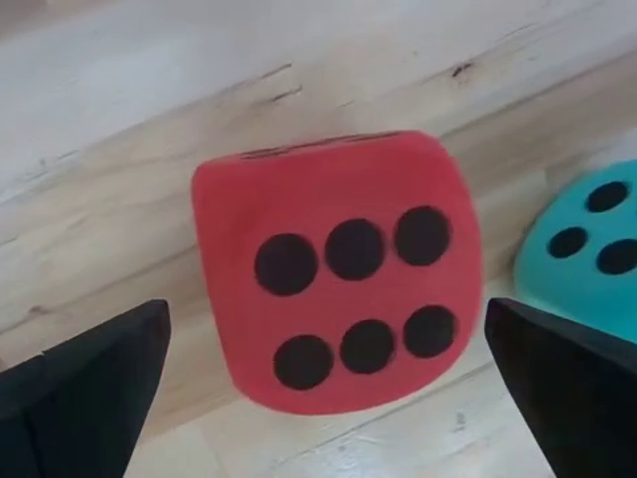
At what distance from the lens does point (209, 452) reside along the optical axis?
0.205 metres

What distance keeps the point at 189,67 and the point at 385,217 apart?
105 millimetres

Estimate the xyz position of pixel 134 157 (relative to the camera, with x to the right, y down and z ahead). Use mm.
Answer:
(-73, -32, 167)

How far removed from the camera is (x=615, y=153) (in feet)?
0.730

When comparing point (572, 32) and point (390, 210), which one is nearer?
point (390, 210)

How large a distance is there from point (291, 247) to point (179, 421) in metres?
0.136

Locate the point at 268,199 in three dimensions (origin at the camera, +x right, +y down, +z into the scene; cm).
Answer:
(-1.3, -1.0, 10.7)

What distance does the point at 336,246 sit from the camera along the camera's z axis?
11.1 centimetres

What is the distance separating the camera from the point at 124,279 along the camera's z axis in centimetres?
17.6

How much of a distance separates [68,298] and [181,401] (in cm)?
6.9

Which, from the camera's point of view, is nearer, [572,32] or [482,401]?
[572,32]

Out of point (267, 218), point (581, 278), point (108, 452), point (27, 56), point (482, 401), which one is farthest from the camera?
point (482, 401)

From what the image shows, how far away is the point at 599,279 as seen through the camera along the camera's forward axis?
0.171 meters

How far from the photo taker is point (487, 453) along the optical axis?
249 mm

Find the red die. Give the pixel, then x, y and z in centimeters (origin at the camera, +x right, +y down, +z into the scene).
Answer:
(335, 271), at (0.4, 0.8, 11.3)

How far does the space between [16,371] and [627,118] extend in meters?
0.265

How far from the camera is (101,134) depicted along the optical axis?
0.530ft

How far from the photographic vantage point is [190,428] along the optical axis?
20.0cm
